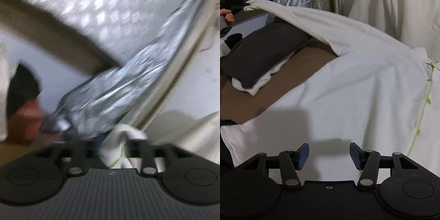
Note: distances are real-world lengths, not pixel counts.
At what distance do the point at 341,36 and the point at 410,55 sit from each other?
0.851 feet

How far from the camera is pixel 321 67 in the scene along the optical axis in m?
0.323

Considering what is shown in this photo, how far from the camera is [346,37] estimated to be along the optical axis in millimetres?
399

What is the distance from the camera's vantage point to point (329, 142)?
19.9 centimetres

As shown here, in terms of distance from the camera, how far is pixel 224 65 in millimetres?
274

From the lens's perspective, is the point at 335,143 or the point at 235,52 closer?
the point at 335,143

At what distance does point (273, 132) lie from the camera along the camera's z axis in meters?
0.213

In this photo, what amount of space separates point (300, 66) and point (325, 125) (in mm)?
215

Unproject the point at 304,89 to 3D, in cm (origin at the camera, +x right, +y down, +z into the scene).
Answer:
(-5.6, -4.6, 27.7)

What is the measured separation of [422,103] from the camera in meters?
0.236

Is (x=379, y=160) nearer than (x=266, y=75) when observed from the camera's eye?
Yes

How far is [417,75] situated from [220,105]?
0.587 metres

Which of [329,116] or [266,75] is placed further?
[266,75]

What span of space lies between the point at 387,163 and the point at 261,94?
31.7 cm

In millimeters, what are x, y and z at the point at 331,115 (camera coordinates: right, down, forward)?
(3, 9, 231)

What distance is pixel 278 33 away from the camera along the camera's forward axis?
1.133 feet

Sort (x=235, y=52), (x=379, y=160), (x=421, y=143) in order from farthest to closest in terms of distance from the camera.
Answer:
(x=235, y=52) > (x=421, y=143) > (x=379, y=160)

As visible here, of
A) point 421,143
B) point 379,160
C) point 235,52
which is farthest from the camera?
point 235,52

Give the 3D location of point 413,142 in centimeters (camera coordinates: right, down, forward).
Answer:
(15.0, 5.5, 18.5)

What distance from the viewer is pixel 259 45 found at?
1.021ft

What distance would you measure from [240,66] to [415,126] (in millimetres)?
444

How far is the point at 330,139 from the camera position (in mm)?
202

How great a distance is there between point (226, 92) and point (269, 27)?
0.921 feet
